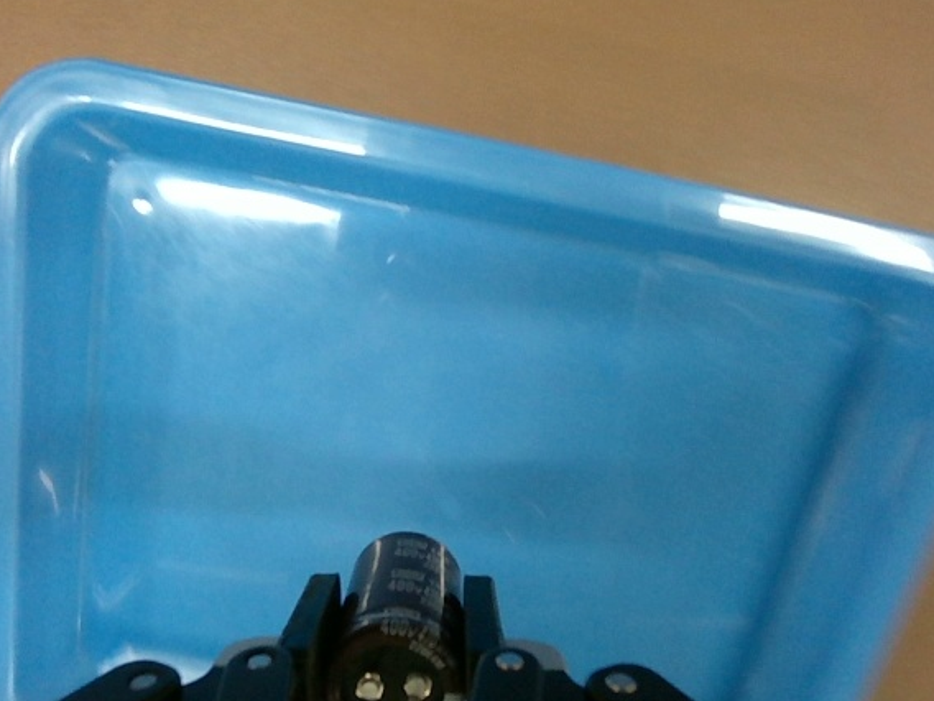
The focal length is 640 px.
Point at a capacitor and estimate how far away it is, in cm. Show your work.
Pixel: (395, 670)
Edge pixels: (339, 639), (462, 639)
Size in the image = 462 − 339 = 123 px
True size ≈ 2.5 cm
Depth = focal length × true size / size in the image = 640 × 2.5 / 123 = 13.0 cm
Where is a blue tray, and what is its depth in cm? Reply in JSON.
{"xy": [286, 333], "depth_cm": 23.3}
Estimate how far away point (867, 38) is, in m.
0.209
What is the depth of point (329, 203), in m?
0.221
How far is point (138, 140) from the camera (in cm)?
20.3
